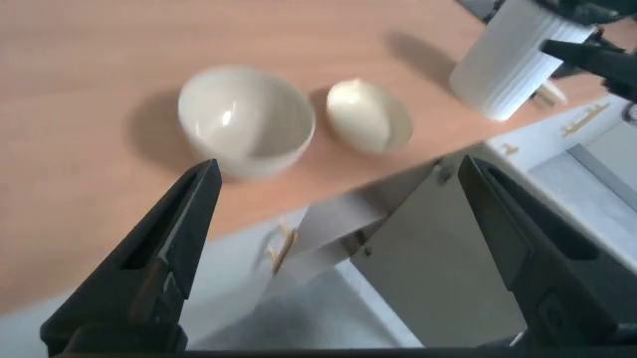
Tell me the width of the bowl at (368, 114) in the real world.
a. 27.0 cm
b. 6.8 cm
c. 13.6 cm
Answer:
c
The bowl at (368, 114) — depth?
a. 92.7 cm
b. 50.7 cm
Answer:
b
